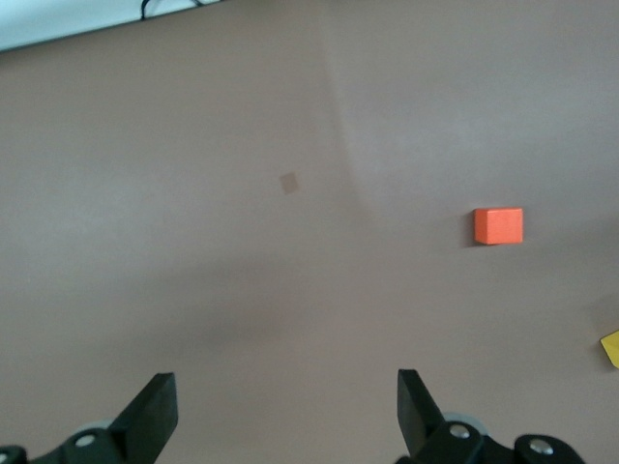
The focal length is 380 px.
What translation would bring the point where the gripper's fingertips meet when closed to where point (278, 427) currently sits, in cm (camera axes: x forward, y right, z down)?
(45.3, -4.7, 25.5)

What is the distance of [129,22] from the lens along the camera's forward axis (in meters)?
0.56

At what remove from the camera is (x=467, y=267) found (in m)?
0.58

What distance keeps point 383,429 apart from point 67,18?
0.78 m

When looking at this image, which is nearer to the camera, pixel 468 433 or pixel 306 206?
pixel 468 433

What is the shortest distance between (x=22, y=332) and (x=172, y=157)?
0.39 meters

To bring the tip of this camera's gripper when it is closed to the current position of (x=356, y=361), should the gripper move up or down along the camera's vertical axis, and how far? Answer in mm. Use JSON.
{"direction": "down", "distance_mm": 138}

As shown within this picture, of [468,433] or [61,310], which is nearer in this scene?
[468,433]

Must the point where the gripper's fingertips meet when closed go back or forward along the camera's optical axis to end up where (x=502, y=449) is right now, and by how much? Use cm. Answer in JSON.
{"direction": "back", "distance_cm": 6.1}

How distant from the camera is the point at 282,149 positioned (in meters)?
0.57

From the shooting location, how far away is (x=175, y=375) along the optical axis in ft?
2.02

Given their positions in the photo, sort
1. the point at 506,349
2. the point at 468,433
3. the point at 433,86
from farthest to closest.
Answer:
the point at 506,349 → the point at 433,86 → the point at 468,433

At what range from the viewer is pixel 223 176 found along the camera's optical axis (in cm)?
57.6

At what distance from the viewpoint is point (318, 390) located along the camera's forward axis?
0.61 metres

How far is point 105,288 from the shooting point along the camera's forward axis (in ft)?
1.98

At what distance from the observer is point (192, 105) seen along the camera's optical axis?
1.859ft

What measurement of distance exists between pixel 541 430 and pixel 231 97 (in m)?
0.72

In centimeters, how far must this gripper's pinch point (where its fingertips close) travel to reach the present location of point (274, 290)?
43.2

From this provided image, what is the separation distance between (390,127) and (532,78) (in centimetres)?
21.7

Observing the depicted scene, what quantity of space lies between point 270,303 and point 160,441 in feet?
1.52

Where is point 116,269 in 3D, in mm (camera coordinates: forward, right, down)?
(599, -315, 53)

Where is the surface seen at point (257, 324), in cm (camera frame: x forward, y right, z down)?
(59.9, -8.8, 14.1)

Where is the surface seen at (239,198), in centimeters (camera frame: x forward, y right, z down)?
(57.9, -11.3, -5.8)

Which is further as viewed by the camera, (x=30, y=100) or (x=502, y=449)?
(x=30, y=100)

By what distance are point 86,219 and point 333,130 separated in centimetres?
41.4

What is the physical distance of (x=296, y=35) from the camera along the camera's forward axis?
0.55m

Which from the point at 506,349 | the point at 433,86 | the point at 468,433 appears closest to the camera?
the point at 468,433
